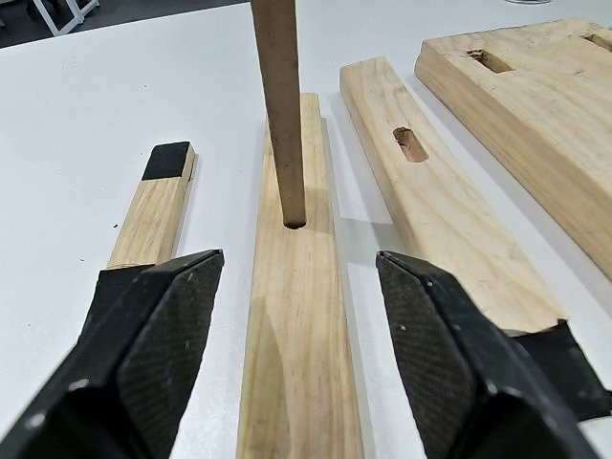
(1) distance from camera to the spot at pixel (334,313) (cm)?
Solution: 10.0 centimeters from the camera.
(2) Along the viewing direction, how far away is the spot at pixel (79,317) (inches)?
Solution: Approximately 5.3 inches.
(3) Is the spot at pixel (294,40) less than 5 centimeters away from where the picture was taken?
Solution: no
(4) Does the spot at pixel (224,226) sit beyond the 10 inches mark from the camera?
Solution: no
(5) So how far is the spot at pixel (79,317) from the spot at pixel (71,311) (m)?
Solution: Close to 0.007 meters.
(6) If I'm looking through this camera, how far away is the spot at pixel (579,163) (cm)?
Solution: It's 12.7 centimeters away.
